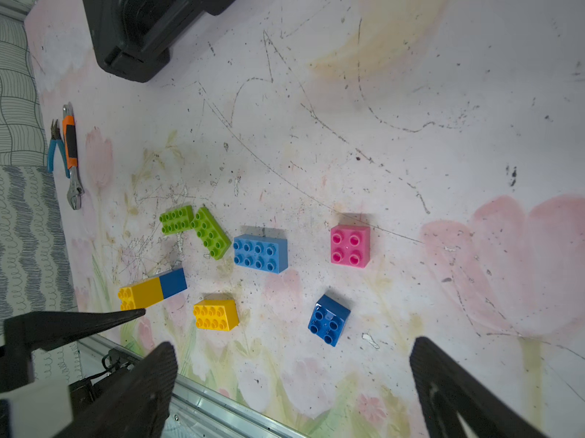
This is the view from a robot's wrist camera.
Operator: the point at (458, 45) vs the point at (188, 251), which is further away
Robot: The point at (188, 251)
Operator: What's the range from the camera to the point at (449, 193)?
Robot: ~19.4 cm
Operator: The point at (85, 80) — depth?
Robot: ~45.6 cm
Operator: Looking at this photo, what's the depth of the point at (265, 348)?
Robot: ~31.9 cm
Operator: What's the distance from my viewpoint to the point at (264, 181)?
Robot: ~28.2 cm
Operator: Camera-to-point at (117, 254) range?
Robot: ~48.5 cm
